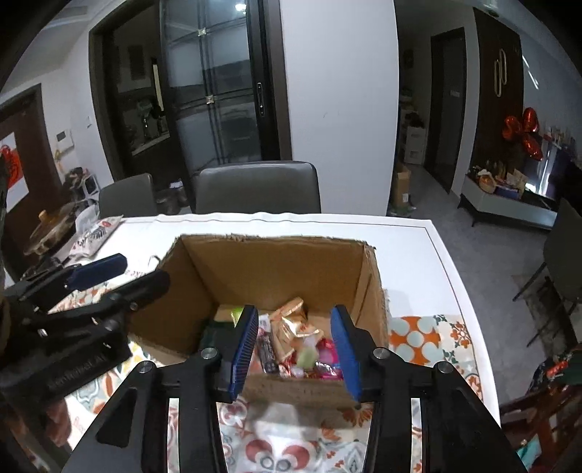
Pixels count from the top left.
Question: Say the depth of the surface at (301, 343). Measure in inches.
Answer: about 10.2 in

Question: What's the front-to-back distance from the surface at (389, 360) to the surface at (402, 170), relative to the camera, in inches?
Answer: about 44.7 in

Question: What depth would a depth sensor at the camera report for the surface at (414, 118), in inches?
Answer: about 101.8 in

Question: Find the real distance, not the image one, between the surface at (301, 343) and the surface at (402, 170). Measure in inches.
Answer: about 51.5 in

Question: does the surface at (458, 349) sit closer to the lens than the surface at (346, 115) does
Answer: yes

